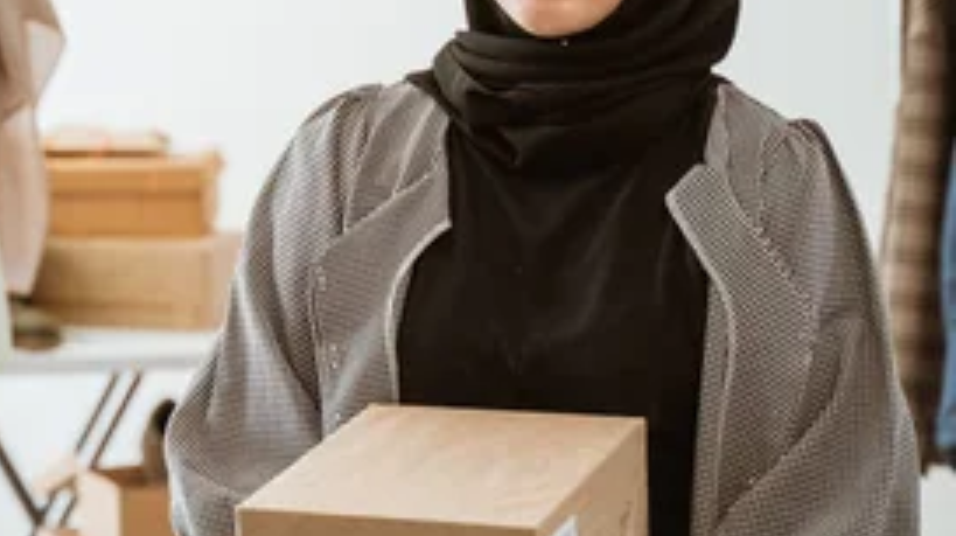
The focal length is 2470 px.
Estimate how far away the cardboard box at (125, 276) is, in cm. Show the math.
Edges: (36, 282), (232, 281)
Real size ≈ 31.0 cm
Size in pixels = √((232 − 36)² + (282 − 281)²) = 196 px
Depth = focal length × real size ÷ size in pixels = 2470 × 31.0 ÷ 196 = 390.7 cm
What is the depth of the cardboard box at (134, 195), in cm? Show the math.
Edges: (48, 196), (218, 194)
Real size ≈ 27.0 cm
Size in pixels = √((218 − 48)² + (196 − 194)²) = 170 px
Depth = focal length × real size ÷ size in pixels = 2470 × 27.0 ÷ 170 = 392.3 cm
